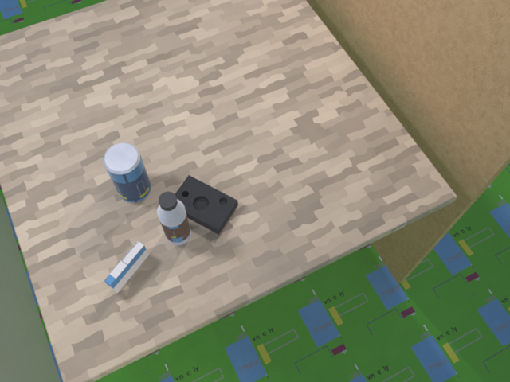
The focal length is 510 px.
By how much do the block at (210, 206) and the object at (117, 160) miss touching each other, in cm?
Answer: 5.1
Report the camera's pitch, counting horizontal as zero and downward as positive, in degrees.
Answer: 63
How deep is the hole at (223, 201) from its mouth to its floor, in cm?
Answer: 0.7
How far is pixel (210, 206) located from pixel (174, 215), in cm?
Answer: 12.6
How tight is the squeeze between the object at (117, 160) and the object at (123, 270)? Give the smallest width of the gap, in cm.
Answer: 10.2
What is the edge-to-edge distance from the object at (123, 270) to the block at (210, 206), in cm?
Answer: 9.8
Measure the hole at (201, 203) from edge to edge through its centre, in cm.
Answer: 3.1
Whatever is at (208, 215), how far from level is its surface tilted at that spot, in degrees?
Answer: 0
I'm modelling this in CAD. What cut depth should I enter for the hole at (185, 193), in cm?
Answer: 2.0
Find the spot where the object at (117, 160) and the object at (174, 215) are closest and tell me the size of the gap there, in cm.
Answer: 7.7
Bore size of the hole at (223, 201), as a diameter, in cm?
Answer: 1.6
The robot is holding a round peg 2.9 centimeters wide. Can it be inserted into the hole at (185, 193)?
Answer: No.
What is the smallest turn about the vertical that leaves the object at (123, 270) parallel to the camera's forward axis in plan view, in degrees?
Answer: 33
